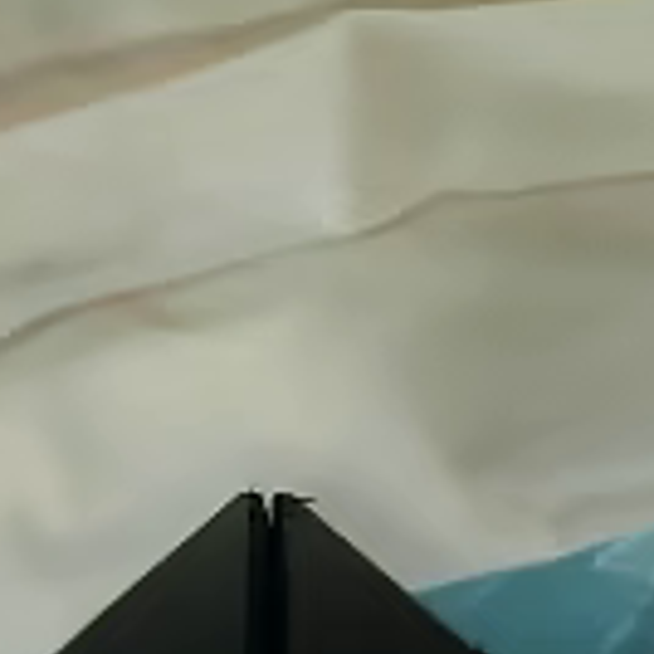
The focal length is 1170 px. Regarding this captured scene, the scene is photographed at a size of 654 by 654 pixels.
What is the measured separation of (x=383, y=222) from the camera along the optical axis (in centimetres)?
32.5

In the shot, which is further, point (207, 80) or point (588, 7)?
point (588, 7)

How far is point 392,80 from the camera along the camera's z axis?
325 millimetres

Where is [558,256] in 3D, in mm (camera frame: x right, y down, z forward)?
(74, -22, 377)

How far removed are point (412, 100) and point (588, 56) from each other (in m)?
0.079

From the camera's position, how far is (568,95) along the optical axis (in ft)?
1.221

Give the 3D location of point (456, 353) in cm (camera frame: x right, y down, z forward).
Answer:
(3.8, 0.8, 34.6)

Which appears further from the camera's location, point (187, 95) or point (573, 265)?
point (573, 265)

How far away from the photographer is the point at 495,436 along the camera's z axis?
36.2cm

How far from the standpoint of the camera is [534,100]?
36.3 cm

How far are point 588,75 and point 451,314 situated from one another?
9.6 cm

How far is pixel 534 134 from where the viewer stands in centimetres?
36.5

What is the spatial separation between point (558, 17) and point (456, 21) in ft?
0.153

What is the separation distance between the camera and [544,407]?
0.377 metres

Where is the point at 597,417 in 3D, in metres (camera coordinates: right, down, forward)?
(0.091, 0.031, 0.399)

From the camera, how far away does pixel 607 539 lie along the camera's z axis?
42.1cm

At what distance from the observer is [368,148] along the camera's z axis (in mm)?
319

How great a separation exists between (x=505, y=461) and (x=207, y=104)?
154 millimetres

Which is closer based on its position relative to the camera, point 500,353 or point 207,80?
point 207,80

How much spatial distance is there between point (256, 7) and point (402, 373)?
0.108 m

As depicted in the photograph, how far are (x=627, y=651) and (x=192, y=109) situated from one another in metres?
0.280
